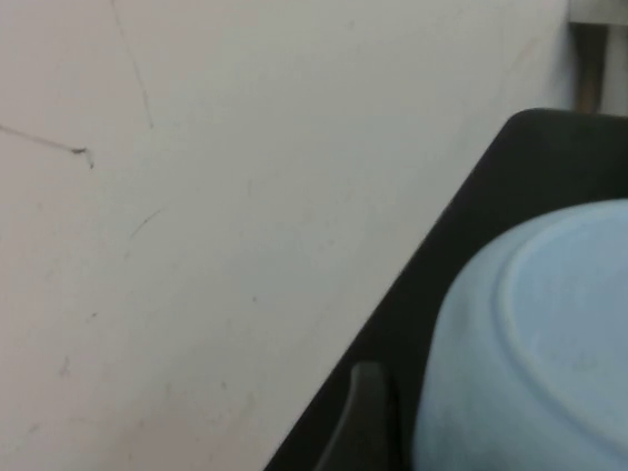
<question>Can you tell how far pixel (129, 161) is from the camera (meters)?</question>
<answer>0.275 m.</answer>
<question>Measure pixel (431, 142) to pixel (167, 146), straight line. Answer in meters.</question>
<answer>0.270 m.</answer>
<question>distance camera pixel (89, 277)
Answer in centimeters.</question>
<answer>27.3 cm.</answer>
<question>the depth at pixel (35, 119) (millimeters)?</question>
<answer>238 mm.</answer>
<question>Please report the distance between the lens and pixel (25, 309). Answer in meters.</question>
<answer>0.252 m.</answer>
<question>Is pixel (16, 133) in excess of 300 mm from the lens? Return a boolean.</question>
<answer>False</answer>
